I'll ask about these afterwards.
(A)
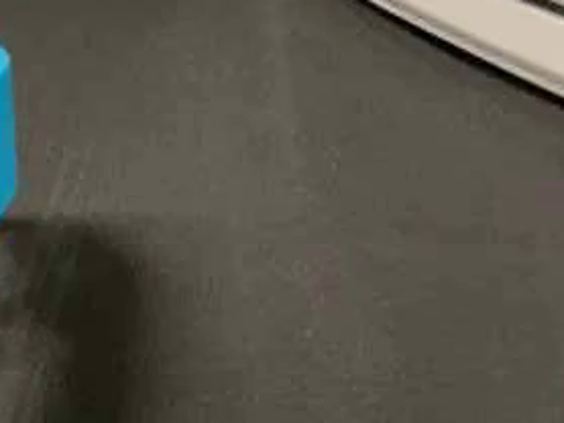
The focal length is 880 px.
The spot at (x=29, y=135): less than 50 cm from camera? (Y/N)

Y.

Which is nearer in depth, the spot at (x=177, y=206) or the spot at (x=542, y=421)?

spot at (x=542, y=421)

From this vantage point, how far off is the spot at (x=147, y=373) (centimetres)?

19.2

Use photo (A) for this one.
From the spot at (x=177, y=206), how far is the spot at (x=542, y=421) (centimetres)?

10.1

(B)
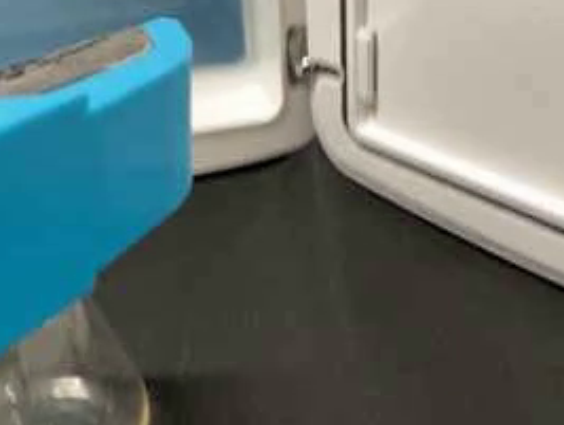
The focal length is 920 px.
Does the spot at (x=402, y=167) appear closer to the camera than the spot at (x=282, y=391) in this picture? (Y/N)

N.

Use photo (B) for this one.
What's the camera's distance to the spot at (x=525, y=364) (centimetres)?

35.6

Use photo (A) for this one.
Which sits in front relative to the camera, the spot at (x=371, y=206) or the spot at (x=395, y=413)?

spot at (x=395, y=413)

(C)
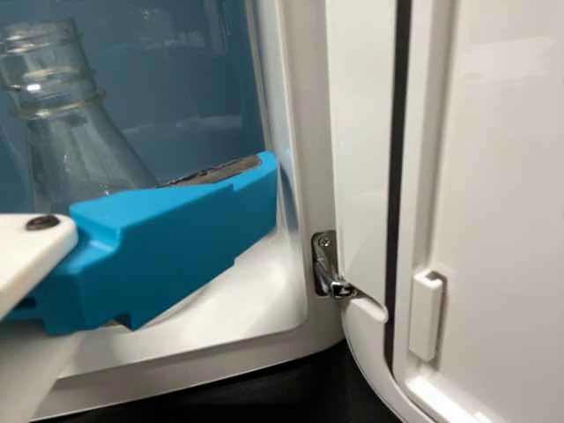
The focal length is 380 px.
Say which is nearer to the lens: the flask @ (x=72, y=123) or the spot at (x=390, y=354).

spot at (x=390, y=354)

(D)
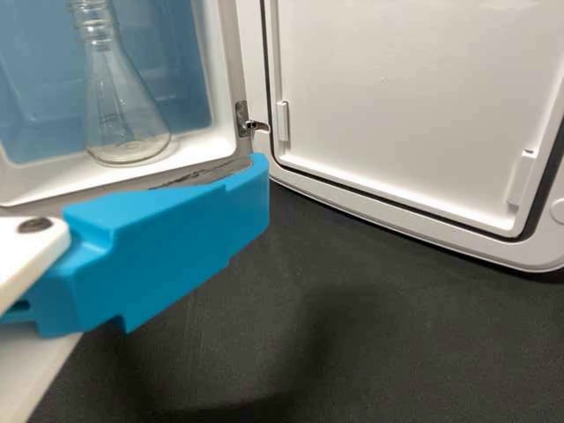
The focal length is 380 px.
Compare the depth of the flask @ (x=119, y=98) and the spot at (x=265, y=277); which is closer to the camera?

spot at (x=265, y=277)

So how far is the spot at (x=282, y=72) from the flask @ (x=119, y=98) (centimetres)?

15.9

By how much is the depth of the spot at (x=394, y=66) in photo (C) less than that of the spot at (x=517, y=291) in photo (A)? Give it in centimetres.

11.4

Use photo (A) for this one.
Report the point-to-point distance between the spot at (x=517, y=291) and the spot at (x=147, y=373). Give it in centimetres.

8.8

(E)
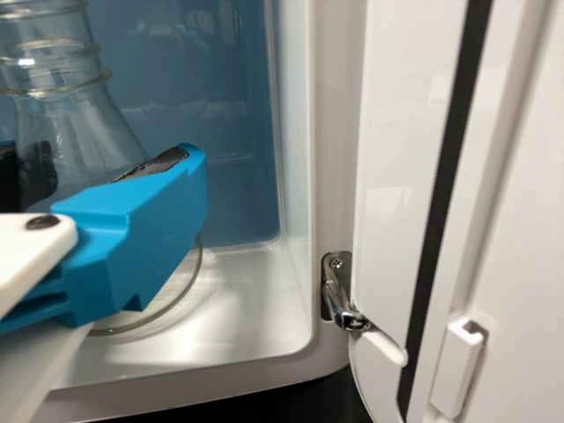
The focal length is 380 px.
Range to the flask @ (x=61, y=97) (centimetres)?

14.8

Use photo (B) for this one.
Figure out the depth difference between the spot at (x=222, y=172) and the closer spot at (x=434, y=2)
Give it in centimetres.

10.4

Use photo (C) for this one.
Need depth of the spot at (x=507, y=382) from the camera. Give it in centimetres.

11.3

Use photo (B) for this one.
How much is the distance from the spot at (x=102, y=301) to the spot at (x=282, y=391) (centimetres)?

10.2

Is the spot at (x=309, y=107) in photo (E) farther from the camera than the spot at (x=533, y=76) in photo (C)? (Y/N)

Y.

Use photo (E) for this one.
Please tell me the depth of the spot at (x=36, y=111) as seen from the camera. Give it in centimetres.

14.6

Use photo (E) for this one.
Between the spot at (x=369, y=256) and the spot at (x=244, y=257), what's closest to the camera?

spot at (x=369, y=256)

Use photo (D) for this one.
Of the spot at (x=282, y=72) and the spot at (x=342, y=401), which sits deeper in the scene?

spot at (x=282, y=72)

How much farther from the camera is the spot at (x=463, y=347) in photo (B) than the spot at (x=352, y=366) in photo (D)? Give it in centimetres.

15.6

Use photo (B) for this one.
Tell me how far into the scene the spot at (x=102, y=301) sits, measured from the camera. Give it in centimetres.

40.7

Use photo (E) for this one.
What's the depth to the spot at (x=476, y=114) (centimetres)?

8.2

